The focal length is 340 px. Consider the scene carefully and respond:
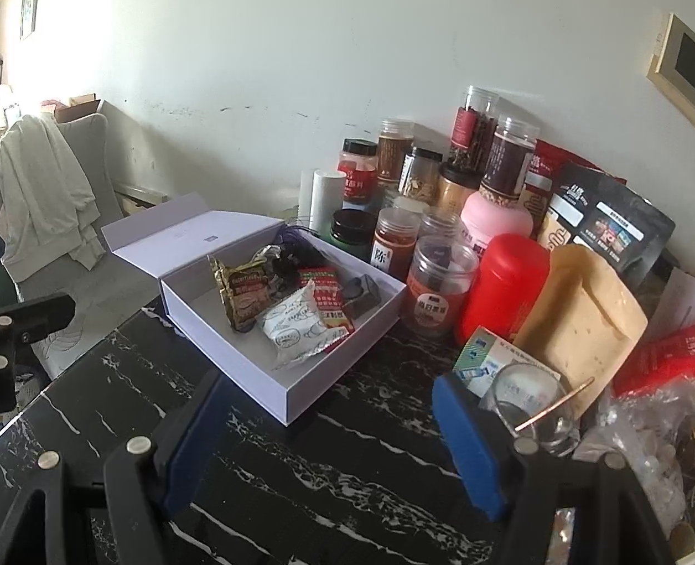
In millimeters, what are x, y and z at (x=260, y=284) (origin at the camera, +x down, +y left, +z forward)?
(2, 108, 413)

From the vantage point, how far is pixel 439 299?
1.372 feet

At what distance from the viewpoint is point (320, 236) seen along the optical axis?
57.0 cm

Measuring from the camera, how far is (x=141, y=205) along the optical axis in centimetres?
96.5

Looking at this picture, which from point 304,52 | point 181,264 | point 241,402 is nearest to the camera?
point 241,402

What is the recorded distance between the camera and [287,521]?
24.0cm

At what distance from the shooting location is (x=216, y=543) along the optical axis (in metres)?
0.209

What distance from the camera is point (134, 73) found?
726 millimetres

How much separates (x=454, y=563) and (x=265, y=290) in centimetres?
37.6

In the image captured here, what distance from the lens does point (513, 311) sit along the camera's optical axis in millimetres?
365

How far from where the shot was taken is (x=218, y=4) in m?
0.541

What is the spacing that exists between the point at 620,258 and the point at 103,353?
621mm

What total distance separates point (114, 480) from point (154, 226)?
24.42 inches

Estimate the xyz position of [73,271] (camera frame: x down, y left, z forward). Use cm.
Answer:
(-3.2, 78.2, 74.0)

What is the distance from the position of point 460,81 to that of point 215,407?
0.583 metres

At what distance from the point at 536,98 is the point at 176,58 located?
0.826 meters

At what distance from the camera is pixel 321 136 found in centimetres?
63.4

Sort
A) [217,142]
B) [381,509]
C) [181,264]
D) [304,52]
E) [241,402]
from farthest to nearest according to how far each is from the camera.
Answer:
[217,142]
[304,52]
[181,264]
[241,402]
[381,509]

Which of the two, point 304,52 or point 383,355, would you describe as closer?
point 383,355

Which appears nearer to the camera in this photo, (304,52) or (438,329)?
(438,329)

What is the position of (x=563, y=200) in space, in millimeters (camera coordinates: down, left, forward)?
(-116, -305, 400)

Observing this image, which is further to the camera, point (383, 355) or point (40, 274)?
point (40, 274)

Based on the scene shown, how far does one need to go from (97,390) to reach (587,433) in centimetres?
53.4
